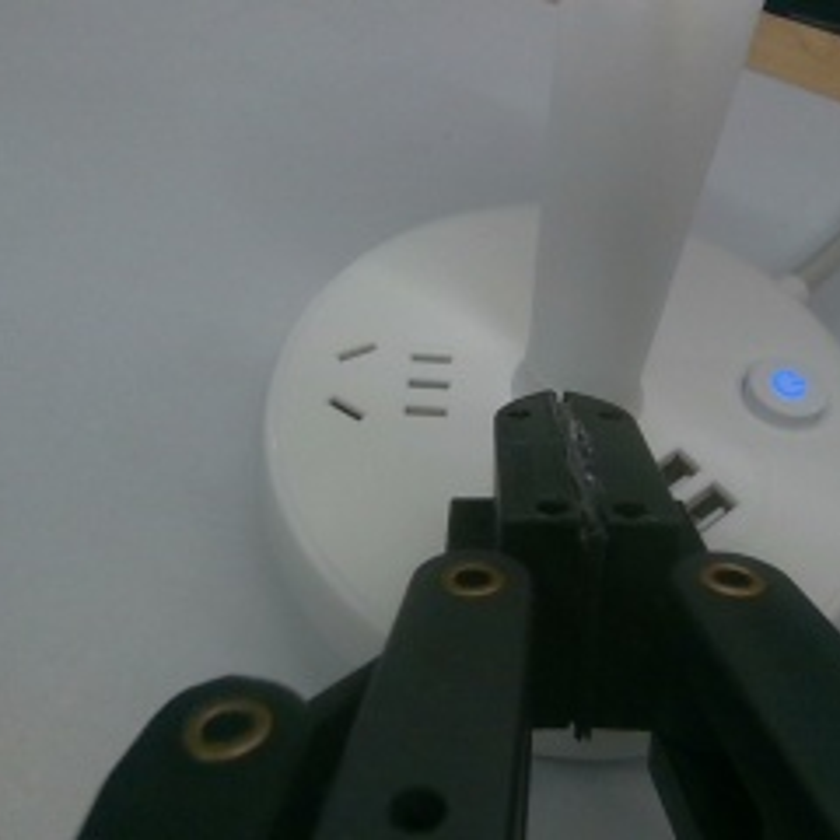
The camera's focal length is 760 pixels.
What gripper opening do I need for the plain round button? In m, please.
Answer: 0.015
Tell me which of the white stem at (649, 54) and the plain round button is more distant from the lens.
Answer: plain round button
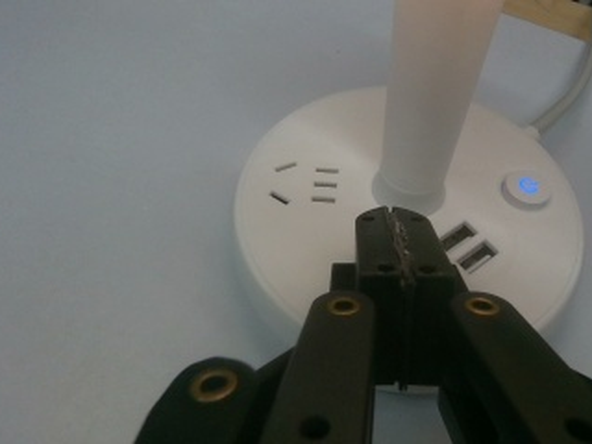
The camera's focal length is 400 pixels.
What gripper opening do I need for the blue-lit button at (524, 184)? In m, please.
Answer: 0.016
